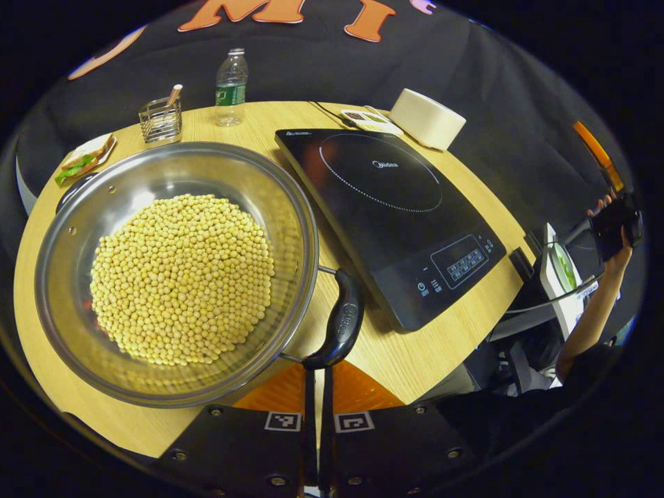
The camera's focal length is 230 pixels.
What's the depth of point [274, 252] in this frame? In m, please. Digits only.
0.197
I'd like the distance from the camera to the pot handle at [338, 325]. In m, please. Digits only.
0.114
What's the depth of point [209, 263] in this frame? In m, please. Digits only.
0.181
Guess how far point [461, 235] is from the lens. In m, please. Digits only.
0.245
